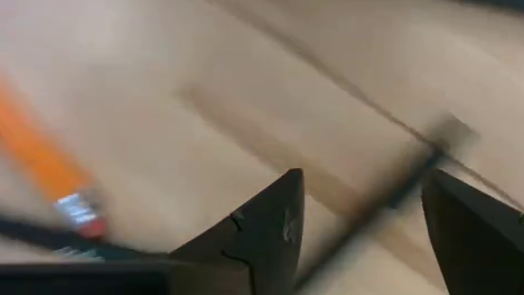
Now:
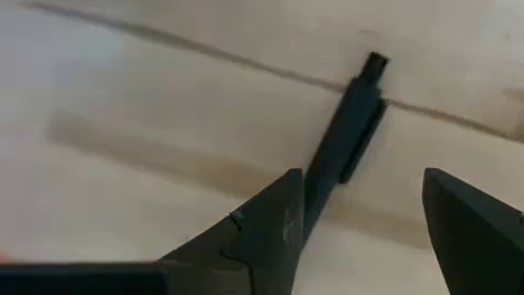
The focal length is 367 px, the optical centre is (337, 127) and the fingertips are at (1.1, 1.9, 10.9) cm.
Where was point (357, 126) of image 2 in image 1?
[418, 164]
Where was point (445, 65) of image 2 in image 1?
[504, 147]
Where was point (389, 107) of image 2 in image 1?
[450, 161]
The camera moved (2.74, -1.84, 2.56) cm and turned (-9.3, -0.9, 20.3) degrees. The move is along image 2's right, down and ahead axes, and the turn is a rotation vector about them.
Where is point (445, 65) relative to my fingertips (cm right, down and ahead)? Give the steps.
Same point in image 1: (504, 147)
Lens distortion: small
Without the rotation = (504, 147) rotated by (9.3, 0.9, -20.3) degrees = (500, 26)
Disparity in x = 500 − 445 = 55 px
Pixels from centre = 500 − 337 = 163 px
Depth = (focal length × move right − pixels from centre × move ahead) ÷ disparity = (367 × 2.74 − 163 × 2.56) ÷ 55 = (1005.58 − 417.28) ÷ 55 = 588.3 ÷ 55 = 10.7 cm
Right of the camera = (x − centre x) × depth ÷ focal length = (445 − 337) × 10.7 ÷ 367 = 3.1 cm
Down from the camera = (y − centre y) × depth ÷ focal length = (65 − 127) × 10.7 ÷ 367 = -1.8 cm
From the fingertips = (right, down, depth) − fingertips = (3.1, -1.8, 10.7) − (1.1, 1.9, 10.9) = (2.0, -3.7, -0.2) cm
Would closing now pinch that exact spot? no
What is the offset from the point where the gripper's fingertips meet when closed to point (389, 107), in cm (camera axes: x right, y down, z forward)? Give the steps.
Same point in image 1: (450, 161)
Lens distortion: small
Without the rotation = (450, 161) rotated by (9.3, 0.9, -20.3) degrees = (451, 60)
Disparity in x = 451 − 389 = 62 px
Pixels from centre = 451 − 337 = 114 px
Depth = (focal length × move right − pixels from centre × move ahead) ÷ disparity = (367 × 2.74 − 114 × 2.56) ÷ 62 = (1005.58 − 291.84) ÷ 62 = 713.74 ÷ 62 = 11.5 cm
Right of the camera = (x − centre x) × depth ÷ focal length = (389 − 337) × 11.5 ÷ 367 = 1.6 cm
Down from the camera = (y − centre y) × depth ÷ focal length = (107 − 127) × 11.5 ÷ 367 = -0.6 cm
From the fingertips = (right, down, depth) − fingertips = (1.6, -0.6, 11.5) − (1.1, 1.9, 10.9) = (0.5, -2.5, 0.6) cm
Would closing now pinch that exact spot? no
